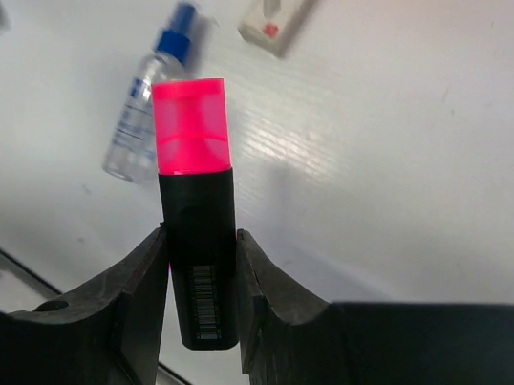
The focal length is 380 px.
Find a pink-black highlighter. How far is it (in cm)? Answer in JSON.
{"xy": [192, 141], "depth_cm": 12.5}
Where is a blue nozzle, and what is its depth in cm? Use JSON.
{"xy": [175, 41], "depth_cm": 25.3}
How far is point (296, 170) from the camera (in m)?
0.248
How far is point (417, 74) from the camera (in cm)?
22.8
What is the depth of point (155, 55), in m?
0.256
